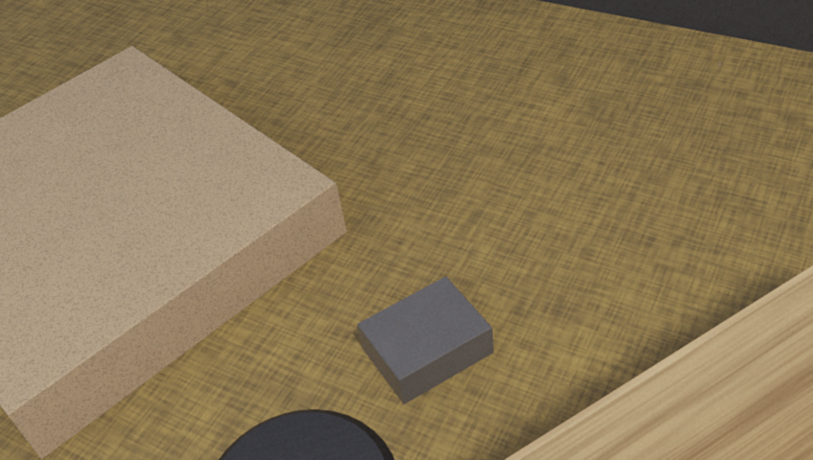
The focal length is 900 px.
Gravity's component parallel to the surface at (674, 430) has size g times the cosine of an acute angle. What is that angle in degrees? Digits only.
0

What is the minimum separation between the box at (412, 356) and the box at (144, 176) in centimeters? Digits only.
7.5

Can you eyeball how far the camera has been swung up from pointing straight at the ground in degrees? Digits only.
44

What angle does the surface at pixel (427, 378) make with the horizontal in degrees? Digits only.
90

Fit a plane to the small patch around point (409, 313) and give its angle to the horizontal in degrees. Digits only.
0

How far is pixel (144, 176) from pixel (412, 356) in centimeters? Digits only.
21.2

